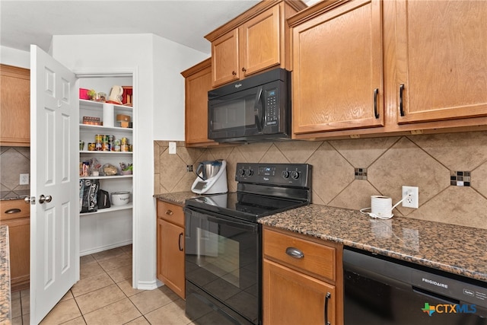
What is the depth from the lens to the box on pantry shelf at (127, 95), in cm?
312.7
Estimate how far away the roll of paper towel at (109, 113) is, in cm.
288.7
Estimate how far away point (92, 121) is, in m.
2.83
